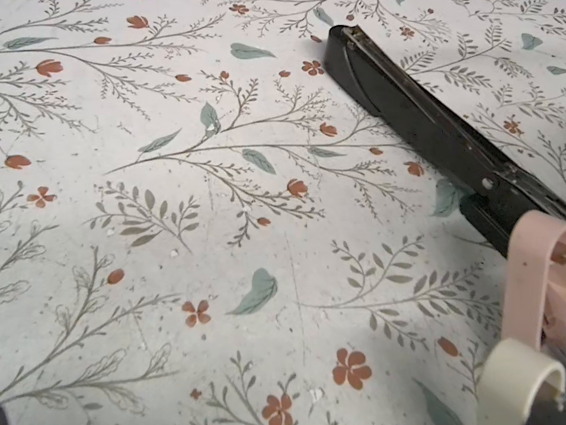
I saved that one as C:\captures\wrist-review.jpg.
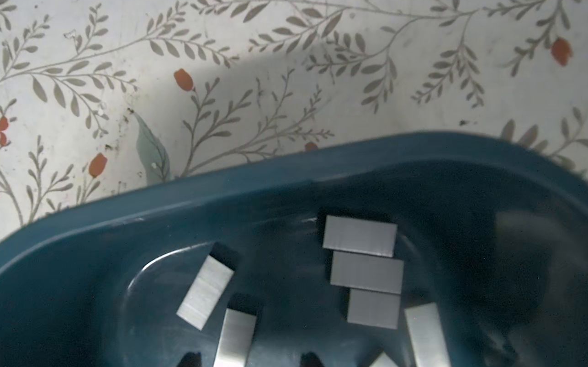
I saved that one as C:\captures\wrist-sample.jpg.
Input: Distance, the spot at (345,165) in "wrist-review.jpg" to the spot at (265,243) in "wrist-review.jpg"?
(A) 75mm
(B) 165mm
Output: (A) 75mm
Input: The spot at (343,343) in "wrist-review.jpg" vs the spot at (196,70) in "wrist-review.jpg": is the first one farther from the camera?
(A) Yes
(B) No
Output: (B) No
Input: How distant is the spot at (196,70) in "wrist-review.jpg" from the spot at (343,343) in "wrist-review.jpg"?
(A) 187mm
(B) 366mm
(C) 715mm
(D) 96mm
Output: (A) 187mm
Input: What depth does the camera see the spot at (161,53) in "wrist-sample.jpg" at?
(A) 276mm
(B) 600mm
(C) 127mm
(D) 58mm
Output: (C) 127mm
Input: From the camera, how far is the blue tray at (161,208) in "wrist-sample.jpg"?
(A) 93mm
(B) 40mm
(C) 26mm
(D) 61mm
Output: (D) 61mm
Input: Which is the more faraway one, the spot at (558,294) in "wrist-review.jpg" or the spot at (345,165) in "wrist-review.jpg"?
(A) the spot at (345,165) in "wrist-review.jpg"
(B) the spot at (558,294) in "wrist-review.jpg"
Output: (A) the spot at (345,165) in "wrist-review.jpg"
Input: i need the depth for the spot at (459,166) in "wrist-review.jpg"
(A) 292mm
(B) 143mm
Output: (A) 292mm
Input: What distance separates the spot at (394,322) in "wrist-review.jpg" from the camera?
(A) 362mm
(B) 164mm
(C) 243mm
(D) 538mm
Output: (C) 243mm
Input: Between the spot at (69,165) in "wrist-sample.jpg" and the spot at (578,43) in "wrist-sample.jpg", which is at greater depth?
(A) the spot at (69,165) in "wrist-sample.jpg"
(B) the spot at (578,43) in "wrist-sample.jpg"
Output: (B) the spot at (578,43) in "wrist-sample.jpg"
